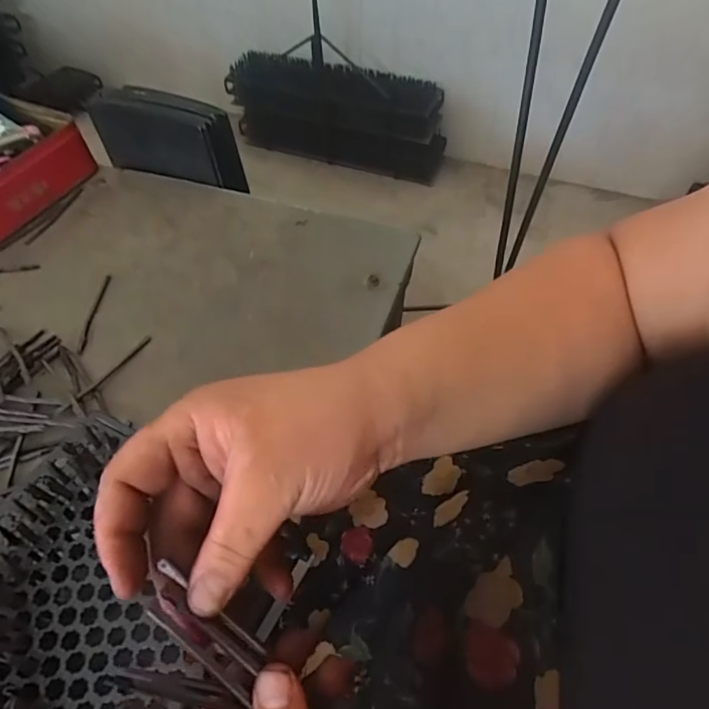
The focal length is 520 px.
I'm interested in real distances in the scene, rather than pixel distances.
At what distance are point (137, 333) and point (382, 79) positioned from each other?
113.1cm

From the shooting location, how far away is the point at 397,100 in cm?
131.4

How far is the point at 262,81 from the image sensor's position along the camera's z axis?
4.417ft

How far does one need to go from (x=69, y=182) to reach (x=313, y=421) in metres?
0.527

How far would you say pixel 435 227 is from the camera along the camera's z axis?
1373 mm

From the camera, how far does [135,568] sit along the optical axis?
0.201 metres

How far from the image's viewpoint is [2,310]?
0.486 m

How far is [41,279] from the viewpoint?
513 mm

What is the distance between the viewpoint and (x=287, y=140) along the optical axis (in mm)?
1473

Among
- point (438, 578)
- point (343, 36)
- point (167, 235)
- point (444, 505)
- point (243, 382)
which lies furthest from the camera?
point (343, 36)

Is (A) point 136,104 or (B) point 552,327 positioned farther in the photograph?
(A) point 136,104

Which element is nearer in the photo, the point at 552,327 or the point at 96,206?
the point at 552,327

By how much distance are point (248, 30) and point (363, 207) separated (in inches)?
19.57

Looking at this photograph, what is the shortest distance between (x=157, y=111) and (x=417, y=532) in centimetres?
48.3

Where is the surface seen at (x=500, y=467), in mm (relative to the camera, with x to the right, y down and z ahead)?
(104, 81, 373)

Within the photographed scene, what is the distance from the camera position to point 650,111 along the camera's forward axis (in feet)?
4.024

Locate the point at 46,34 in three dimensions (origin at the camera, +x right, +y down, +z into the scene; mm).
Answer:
(-963, -1000, 1639)

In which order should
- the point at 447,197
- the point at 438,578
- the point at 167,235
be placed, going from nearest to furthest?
1. the point at 438,578
2. the point at 167,235
3. the point at 447,197

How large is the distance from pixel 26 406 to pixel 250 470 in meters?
0.306

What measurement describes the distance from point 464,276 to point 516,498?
888mm

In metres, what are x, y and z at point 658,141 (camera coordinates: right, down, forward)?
(0.764, -0.536, 1.320)

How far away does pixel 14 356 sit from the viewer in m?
0.442

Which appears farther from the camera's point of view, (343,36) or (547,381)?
(343,36)
